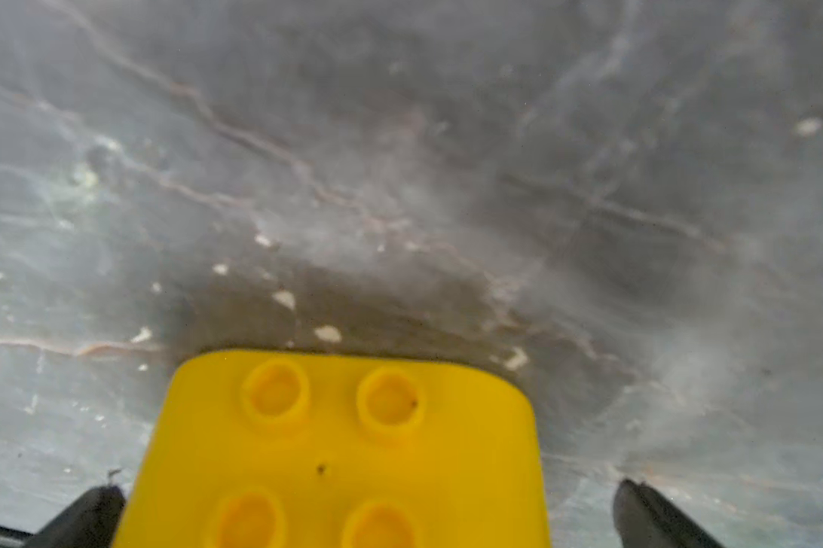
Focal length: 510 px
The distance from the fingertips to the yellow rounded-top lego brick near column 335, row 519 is 4 cm.
